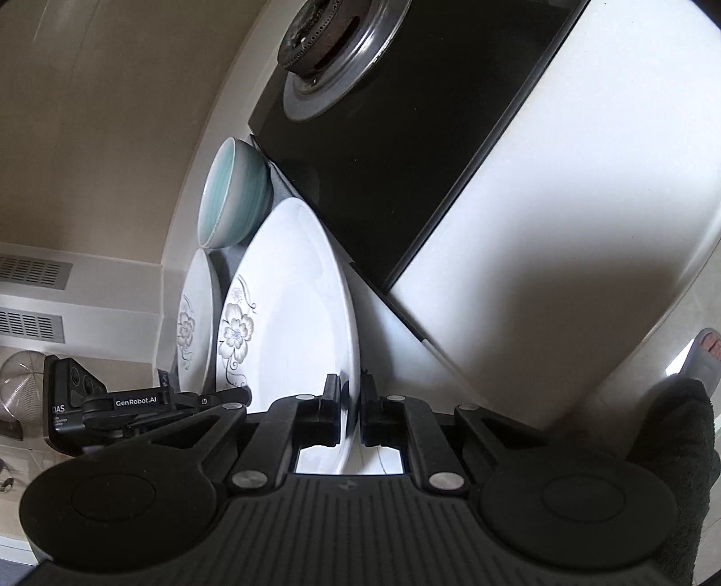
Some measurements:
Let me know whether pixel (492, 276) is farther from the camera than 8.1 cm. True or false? True.
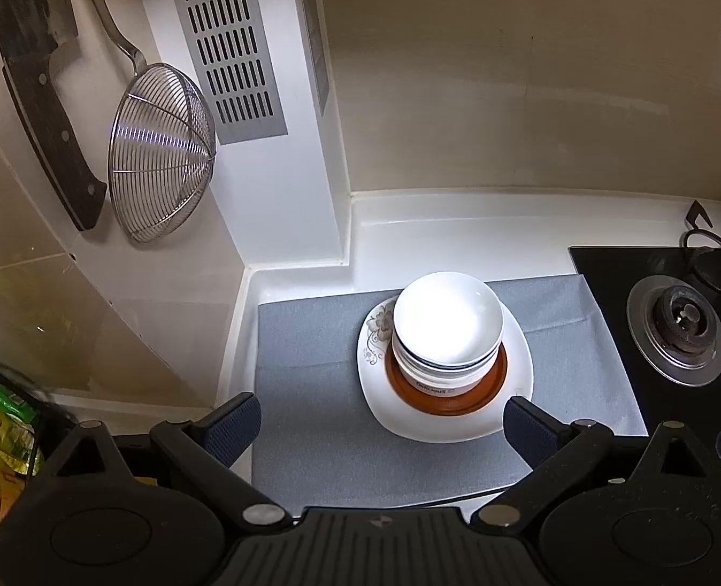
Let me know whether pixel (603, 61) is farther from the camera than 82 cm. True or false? False.
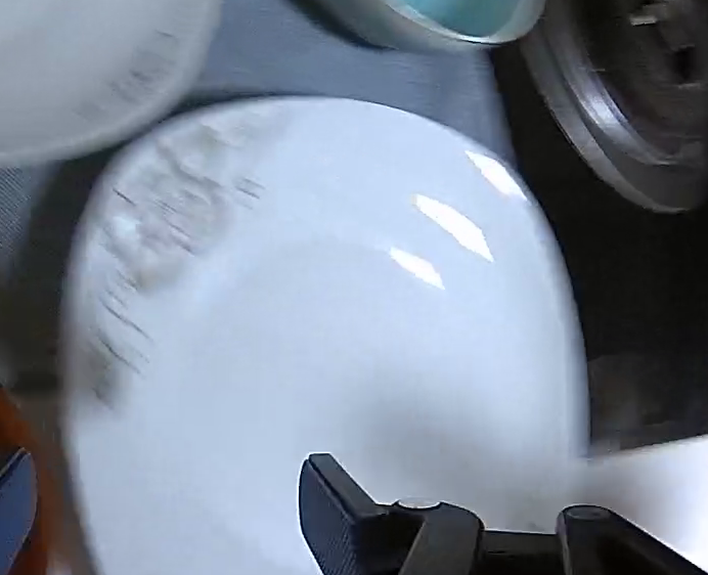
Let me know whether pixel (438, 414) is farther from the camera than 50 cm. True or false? False.
